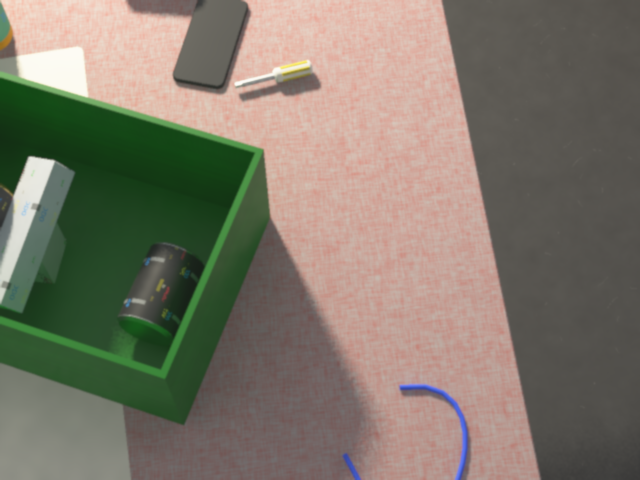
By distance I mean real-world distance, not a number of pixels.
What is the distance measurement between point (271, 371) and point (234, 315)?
89mm

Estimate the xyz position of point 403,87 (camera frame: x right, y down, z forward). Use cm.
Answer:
(11.8, -21.5, 148.2)

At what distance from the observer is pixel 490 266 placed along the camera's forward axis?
1.357 metres

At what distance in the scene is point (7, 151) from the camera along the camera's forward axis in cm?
143.4

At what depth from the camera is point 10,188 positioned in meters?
1.408

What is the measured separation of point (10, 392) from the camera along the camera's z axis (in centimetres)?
128.3

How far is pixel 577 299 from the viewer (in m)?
2.310

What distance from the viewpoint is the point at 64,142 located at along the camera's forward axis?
54.55 inches

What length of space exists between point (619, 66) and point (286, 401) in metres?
1.647

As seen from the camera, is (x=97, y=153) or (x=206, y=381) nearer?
(x=206, y=381)

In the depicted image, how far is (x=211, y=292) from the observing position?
47.17 inches

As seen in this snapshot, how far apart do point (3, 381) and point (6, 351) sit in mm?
68

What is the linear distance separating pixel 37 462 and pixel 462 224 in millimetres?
610

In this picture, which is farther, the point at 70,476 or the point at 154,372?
the point at 70,476

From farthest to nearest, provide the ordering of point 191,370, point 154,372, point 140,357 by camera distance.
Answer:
point 140,357 > point 191,370 > point 154,372

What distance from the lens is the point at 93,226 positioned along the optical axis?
138.2 centimetres

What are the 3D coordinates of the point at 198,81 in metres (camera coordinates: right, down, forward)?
(-0.171, -0.223, 1.478)
